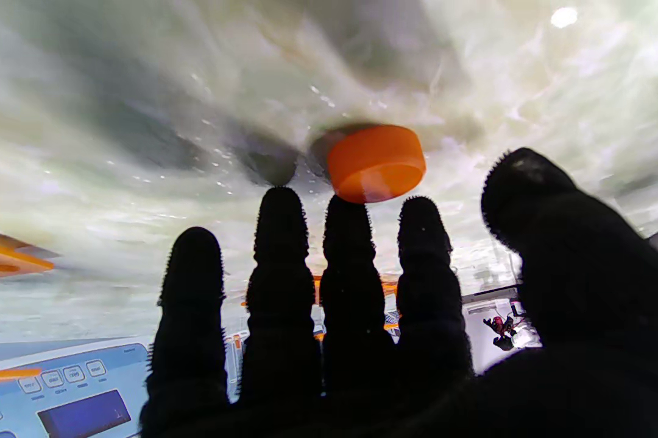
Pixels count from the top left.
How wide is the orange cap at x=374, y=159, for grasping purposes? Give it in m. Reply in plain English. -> The span of the orange cap at x=374, y=159 from edge to edge is 0.031 metres.
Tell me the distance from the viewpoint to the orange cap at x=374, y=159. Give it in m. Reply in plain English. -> From the lens, the orange cap at x=374, y=159 is about 0.102 metres away.
